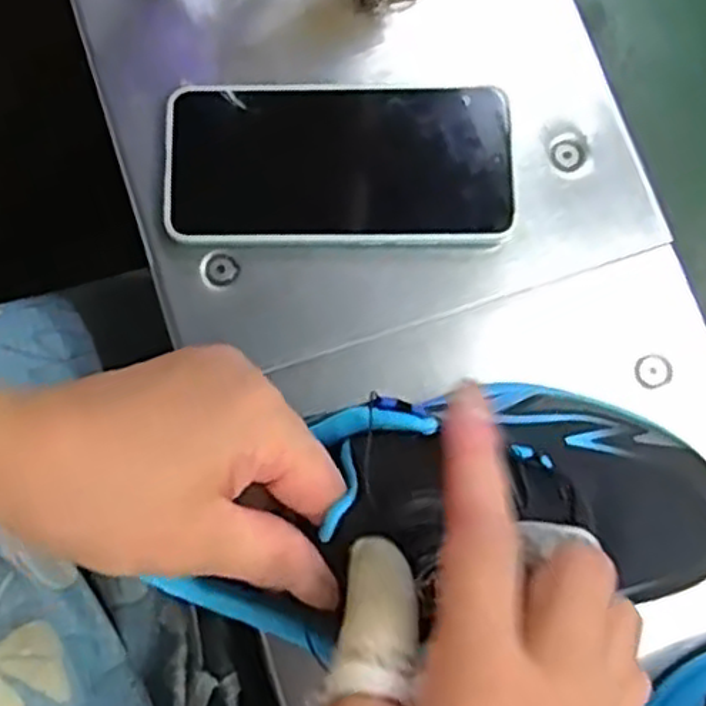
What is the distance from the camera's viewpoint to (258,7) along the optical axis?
0.411m

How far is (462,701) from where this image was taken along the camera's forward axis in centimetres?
22.9

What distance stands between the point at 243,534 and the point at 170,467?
0.034m

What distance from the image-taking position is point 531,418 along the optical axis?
353mm

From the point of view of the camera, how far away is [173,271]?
0.396m

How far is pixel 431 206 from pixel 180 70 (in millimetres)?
138

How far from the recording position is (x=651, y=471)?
347 millimetres

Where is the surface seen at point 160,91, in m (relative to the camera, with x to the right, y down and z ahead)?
(-0.093, -0.127, 0.403)

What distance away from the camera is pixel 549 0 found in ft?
1.385

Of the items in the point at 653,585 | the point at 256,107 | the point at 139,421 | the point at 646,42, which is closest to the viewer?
the point at 139,421

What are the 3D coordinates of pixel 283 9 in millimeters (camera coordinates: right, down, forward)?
(-34, -169, 410)

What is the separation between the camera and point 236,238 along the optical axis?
38.7cm

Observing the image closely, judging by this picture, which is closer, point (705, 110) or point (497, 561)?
point (497, 561)

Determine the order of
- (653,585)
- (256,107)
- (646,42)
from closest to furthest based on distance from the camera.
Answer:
1. (653,585)
2. (256,107)
3. (646,42)

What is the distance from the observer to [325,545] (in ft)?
0.903

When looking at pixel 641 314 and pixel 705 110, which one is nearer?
pixel 641 314

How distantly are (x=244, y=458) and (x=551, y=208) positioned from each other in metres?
0.231

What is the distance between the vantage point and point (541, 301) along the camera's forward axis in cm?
41.1

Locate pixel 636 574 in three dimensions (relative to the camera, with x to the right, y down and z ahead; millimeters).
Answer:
(106, 82, 341)

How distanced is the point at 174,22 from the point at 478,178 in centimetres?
16.7

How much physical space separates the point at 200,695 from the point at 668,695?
197mm

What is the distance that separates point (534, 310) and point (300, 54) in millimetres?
166

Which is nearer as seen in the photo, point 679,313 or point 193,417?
point 193,417
